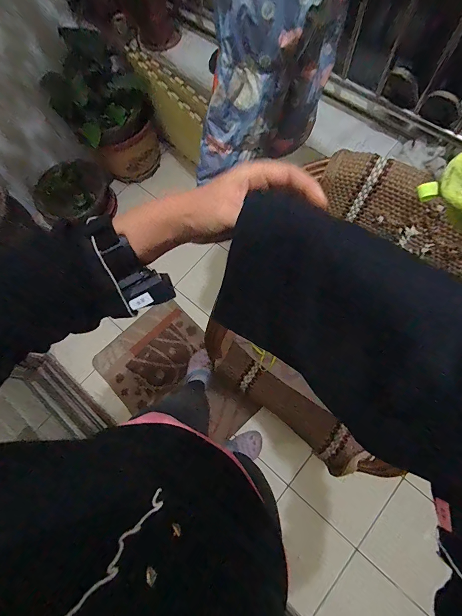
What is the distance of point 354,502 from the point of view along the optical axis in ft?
4.048

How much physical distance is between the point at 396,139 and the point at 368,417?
3.310ft

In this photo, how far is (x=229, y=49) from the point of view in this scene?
0.337 meters

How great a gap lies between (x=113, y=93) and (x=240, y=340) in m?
1.032

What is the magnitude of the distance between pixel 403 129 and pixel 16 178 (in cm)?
145.5

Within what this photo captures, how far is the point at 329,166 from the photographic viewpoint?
0.680m

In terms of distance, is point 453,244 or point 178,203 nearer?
point 178,203

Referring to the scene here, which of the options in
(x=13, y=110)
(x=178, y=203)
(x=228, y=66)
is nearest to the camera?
(x=178, y=203)

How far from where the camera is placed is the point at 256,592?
39.1 centimetres

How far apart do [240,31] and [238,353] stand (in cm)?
110.5

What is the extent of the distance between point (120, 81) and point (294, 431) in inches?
58.65

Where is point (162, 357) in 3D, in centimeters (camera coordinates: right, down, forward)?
(-29.8, 21.6, 137.3)

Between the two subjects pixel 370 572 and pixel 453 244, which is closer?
pixel 453 244

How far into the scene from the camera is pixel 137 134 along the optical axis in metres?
1.275

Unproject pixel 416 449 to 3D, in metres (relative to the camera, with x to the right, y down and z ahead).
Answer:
(0.167, 0.127, 0.285)

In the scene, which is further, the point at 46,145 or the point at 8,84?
the point at 46,145

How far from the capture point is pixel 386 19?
39.23 inches

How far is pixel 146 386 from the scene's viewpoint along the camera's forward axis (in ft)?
4.393

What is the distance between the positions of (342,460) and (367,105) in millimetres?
1046

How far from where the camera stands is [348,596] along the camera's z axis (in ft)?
3.591

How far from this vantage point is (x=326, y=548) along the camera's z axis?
121.1 cm

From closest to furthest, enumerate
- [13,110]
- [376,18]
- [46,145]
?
[376,18] < [13,110] < [46,145]

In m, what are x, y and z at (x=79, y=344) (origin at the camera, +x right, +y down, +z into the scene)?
(-0.650, 0.157, 1.356)
